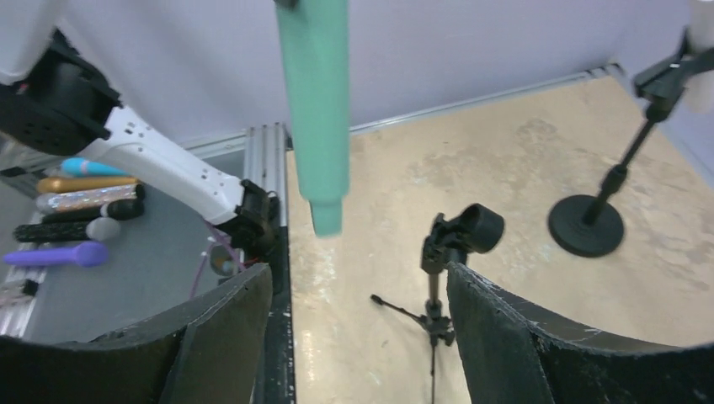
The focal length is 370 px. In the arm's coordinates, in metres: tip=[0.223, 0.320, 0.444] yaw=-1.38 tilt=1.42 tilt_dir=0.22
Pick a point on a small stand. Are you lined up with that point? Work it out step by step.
Small stand: pixel (462, 236)
Going straight down, the gripper lands at: (413, 401)
Offset right in the picture ≈ 0.055 m
Offset up in the picture ≈ 0.060 m
Picture right, in the arm's axes = (cos(yaw), sin(yaw)) = (cos(-1.38), sin(-1.38)) = (0.190, -0.982)
Picture up, in the arm's axes = (-sin(yaw), cos(yaw)) = (0.982, 0.190)
Move = offset right · picture right + offset up · picture up = 0.055 · (0.190, -0.982) + 0.060 · (0.982, 0.190) = (0.069, -0.043) m
Target = tip + move = (0.223, 0.320) + (0.069, -0.043) = (0.292, 0.277) m
Length of the move = √(0.069² + (-0.043)²) = 0.081 m
Lined up (within 0.02 m)? 0.081 ≥ 0.02, so no
